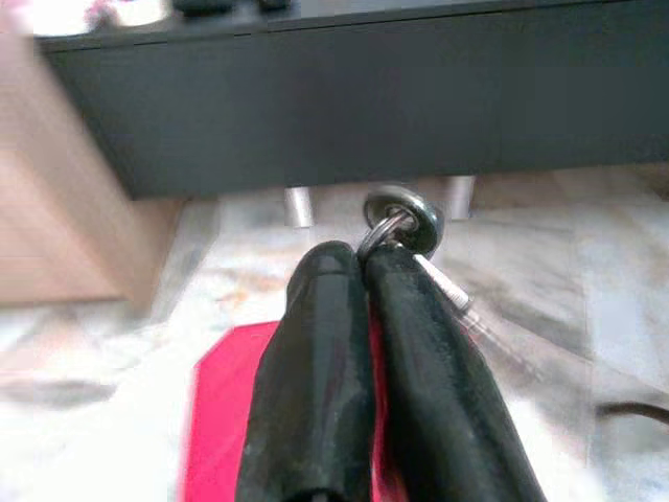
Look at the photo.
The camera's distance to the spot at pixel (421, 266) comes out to 8.0cm.
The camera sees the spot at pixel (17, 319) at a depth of 101.0cm.
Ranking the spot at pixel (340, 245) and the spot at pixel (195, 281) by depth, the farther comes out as the spot at pixel (195, 281).
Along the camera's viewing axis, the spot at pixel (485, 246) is 103.1cm out.
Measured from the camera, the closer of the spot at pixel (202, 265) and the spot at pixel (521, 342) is the spot at pixel (521, 342).
